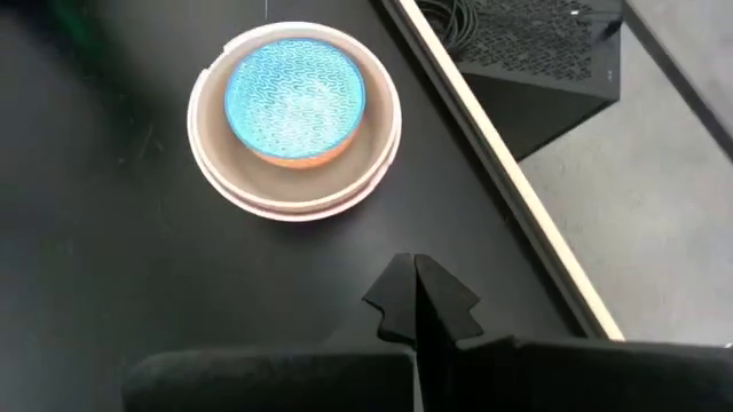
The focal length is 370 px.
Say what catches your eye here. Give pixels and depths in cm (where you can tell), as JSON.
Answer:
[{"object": "pink outer bowl", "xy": [296, 197]}, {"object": "light blue bowl", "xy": [296, 97], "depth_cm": 32.3}]

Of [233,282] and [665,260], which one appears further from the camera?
[665,260]

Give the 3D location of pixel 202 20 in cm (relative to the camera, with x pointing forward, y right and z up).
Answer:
(45.7, -20.6, 23.3)

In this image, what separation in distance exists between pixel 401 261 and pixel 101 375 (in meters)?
0.419

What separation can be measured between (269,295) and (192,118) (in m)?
0.193

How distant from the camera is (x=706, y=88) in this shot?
1419 millimetres

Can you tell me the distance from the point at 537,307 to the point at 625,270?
3.703ft

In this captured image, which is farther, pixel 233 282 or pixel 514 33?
pixel 514 33

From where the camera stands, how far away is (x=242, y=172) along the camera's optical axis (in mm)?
324

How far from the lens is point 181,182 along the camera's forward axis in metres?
0.415

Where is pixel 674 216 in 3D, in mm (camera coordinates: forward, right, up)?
(1331, 1109, -33)

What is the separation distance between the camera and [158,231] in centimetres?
40.3

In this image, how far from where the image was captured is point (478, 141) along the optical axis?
0.440m

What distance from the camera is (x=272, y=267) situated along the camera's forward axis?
0.401 metres

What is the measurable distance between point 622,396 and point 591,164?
61.40 inches

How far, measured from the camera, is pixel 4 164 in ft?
1.346

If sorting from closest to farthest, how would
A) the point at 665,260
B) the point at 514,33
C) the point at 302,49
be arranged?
the point at 302,49 < the point at 514,33 < the point at 665,260

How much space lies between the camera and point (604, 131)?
1.391 metres
